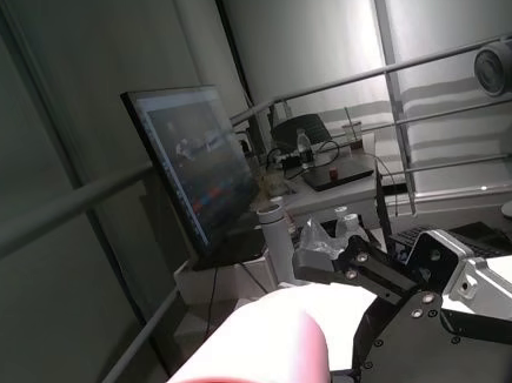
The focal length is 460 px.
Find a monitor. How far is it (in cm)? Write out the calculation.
Location: (184, 128)
Endpoints: (166, 89), (231, 224)
Apparent size = √((231 - 166)² + (224 - 89)²) = 150 px
True size ≈ 36.0 cm
Distance from the camera = focal length × true size / apparent size = 460 × 36.0 / 150 = 110.4 cm
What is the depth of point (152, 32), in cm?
187.2
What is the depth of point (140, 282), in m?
1.425
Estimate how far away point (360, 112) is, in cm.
299.0
